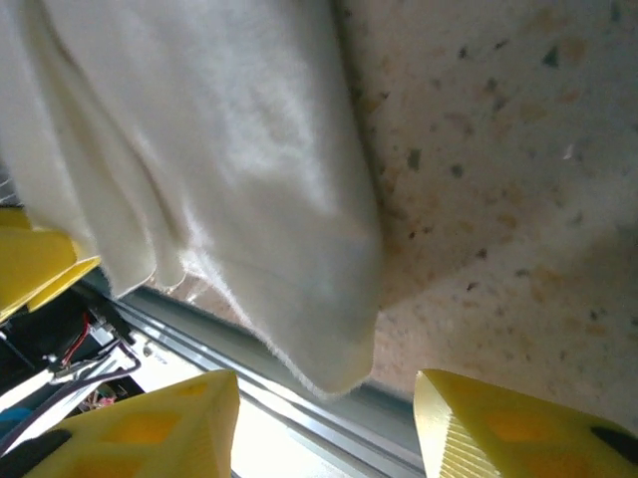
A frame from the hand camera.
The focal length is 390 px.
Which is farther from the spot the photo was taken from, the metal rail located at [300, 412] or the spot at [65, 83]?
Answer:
The metal rail located at [300, 412] is further away.
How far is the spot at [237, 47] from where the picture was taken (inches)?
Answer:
Close to 2.7 in.
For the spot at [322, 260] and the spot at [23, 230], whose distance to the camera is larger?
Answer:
The spot at [23, 230] is further away.
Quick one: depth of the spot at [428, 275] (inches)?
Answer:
3.1 in from the camera.
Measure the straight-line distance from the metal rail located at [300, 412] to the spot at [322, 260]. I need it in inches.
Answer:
Just about 5.6 in.
